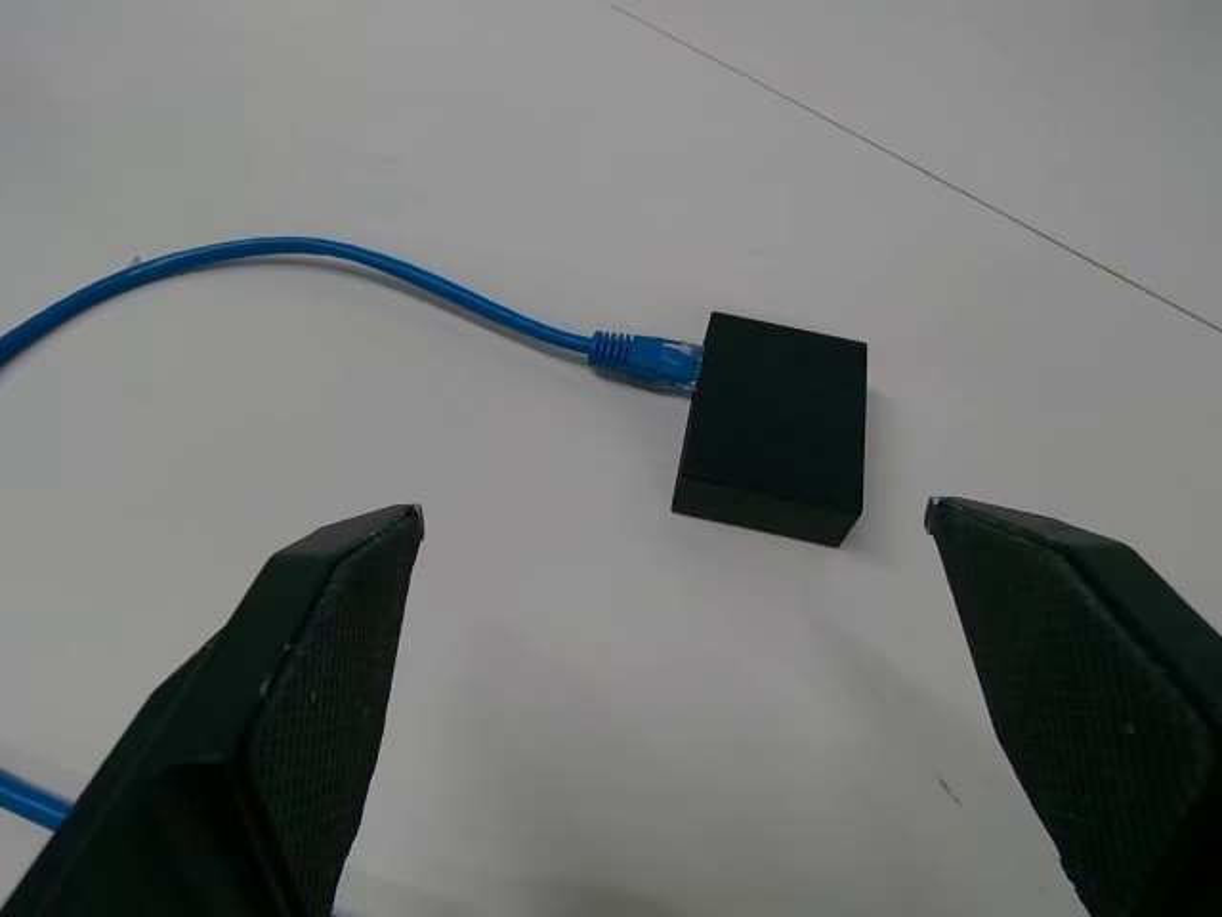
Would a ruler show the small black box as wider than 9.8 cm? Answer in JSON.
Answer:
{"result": false}
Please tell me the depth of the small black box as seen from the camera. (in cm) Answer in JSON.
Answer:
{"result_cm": 16.9}
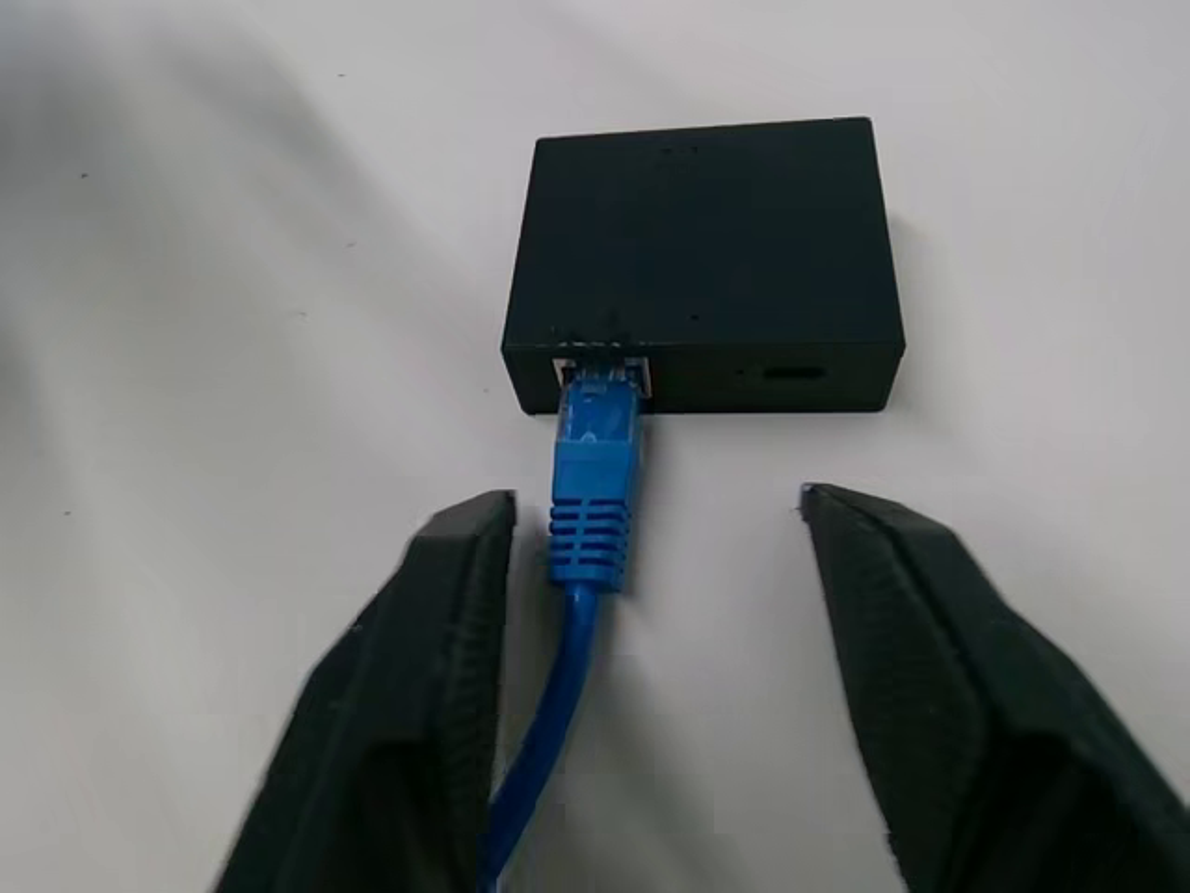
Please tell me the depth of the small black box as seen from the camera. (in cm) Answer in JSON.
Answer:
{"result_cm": 10.7}
